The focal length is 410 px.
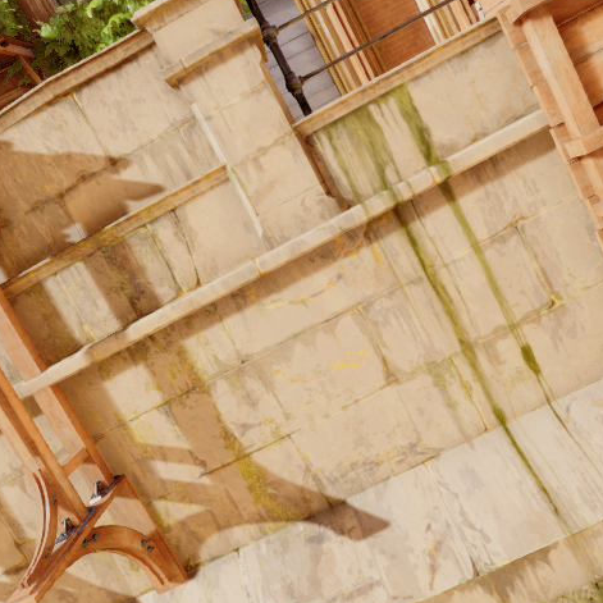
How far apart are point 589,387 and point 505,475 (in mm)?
851

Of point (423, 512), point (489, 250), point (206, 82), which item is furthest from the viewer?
point (423, 512)

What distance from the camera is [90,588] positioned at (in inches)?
130

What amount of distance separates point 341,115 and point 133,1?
680cm

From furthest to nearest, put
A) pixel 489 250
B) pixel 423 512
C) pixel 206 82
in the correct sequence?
pixel 423 512 > pixel 489 250 > pixel 206 82

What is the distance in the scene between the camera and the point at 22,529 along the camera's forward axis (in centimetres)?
322

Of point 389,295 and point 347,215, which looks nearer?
point 347,215

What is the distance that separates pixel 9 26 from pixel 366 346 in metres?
8.62

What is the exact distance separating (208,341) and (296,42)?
7127 mm

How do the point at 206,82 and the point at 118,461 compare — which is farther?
the point at 118,461

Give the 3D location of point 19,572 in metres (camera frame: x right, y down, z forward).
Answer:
(-2.13, 2.03, 3.29)

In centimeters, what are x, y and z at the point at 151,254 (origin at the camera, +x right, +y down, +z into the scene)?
(-103, -34, 279)

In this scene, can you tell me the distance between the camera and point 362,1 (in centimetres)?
773

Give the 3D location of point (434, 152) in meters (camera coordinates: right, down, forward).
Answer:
(0.88, -0.99, 2.62)

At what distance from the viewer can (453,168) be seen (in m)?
2.51

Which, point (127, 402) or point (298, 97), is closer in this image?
point (298, 97)

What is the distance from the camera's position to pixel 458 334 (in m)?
2.86

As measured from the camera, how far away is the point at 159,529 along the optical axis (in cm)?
318

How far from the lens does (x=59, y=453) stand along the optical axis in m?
3.09

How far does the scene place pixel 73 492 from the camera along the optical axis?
267 centimetres

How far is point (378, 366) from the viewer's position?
291cm

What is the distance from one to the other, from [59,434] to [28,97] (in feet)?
7.52

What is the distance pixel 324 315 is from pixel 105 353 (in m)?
1.50
